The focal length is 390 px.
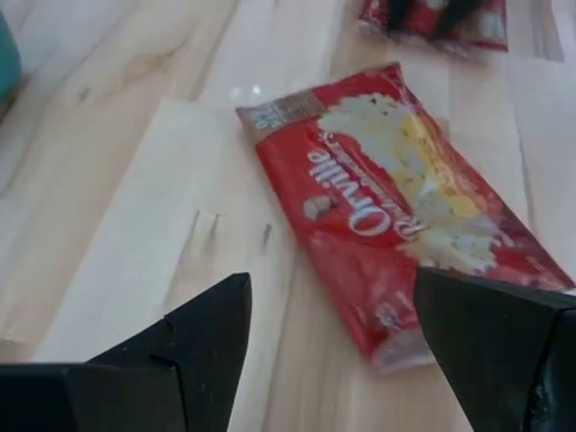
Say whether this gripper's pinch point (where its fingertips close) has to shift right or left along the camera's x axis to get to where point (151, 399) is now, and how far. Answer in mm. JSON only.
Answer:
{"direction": "left", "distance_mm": 31}

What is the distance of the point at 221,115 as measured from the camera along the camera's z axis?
0.240 metres

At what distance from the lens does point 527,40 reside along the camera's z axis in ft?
0.996

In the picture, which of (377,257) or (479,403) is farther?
(377,257)

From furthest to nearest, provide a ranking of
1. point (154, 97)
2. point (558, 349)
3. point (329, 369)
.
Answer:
point (154, 97), point (329, 369), point (558, 349)

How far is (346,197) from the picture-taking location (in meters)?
0.198

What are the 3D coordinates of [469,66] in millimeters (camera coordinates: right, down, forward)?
(133, -110, 282)

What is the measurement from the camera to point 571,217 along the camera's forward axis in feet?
0.725

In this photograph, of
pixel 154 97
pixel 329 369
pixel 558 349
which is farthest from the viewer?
pixel 154 97

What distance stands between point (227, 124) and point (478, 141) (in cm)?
15.8

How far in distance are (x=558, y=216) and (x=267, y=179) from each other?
0.558 ft

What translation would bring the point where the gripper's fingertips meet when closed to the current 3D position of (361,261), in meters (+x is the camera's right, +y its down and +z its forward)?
(0.023, 0.001, 0.075)

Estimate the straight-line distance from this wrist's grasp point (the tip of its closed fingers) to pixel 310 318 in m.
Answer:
0.084

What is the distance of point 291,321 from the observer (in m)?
0.186

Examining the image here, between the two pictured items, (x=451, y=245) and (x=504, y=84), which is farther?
(x=504, y=84)

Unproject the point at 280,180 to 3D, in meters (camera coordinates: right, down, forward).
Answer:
(-0.004, -0.019, 0.208)

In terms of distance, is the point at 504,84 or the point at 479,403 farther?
the point at 504,84

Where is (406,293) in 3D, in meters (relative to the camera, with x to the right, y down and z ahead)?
(0.054, 0.035, 0.175)

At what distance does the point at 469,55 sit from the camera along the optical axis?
290 mm

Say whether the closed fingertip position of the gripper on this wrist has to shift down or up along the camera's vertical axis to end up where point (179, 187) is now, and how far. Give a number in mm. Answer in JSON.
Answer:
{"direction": "up", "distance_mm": 36}

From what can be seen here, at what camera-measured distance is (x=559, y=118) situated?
26.2 cm

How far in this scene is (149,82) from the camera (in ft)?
0.818

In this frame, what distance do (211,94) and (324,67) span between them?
80mm

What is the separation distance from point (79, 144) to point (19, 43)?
9.7 cm

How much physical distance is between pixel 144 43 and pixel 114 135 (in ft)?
0.260

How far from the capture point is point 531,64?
0.948 ft
